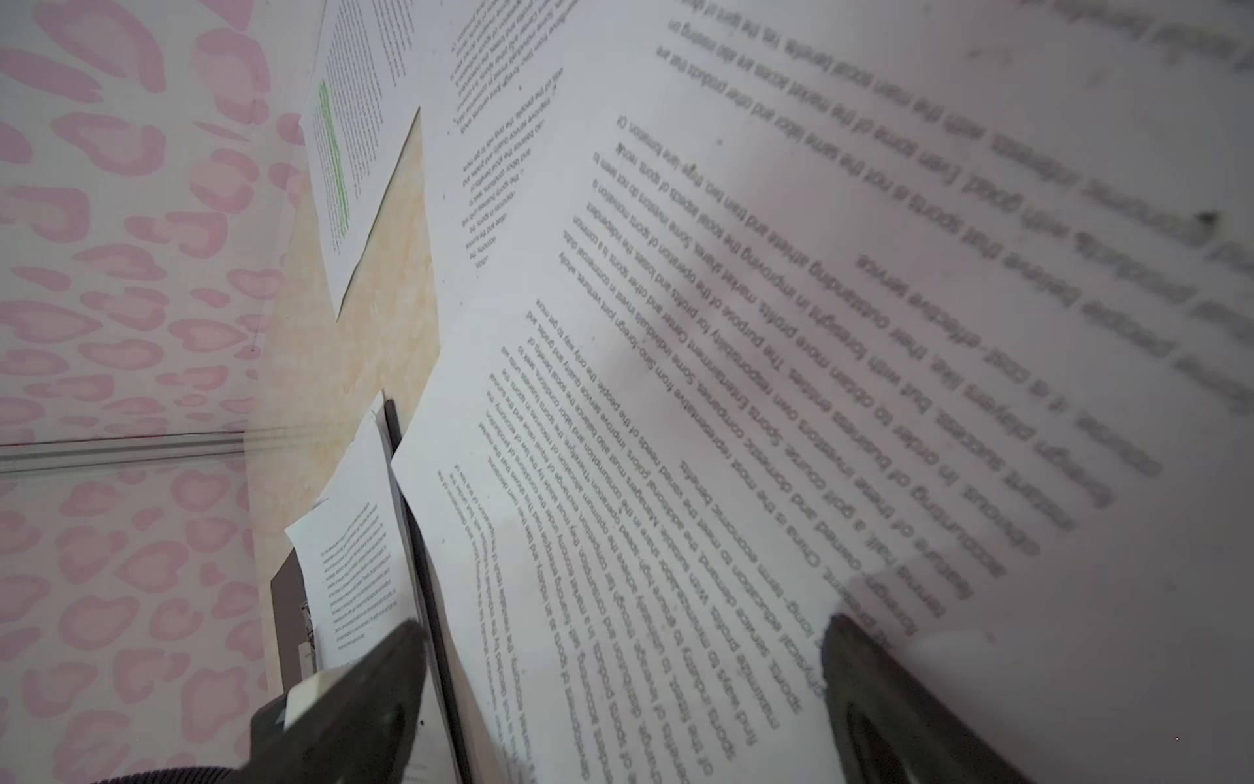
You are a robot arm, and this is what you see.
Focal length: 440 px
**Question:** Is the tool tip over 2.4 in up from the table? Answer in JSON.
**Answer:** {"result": false}

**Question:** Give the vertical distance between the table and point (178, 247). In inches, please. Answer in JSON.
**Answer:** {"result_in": 3.1}

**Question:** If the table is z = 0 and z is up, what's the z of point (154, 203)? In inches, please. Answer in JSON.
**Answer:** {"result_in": 3.8}

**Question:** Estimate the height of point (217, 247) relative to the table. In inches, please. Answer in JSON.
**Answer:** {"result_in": 2.0}

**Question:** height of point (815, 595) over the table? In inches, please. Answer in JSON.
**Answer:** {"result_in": 0.0}

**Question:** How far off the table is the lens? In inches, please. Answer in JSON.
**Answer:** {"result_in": 3.9}

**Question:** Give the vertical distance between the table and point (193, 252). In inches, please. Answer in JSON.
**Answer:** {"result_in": 2.7}

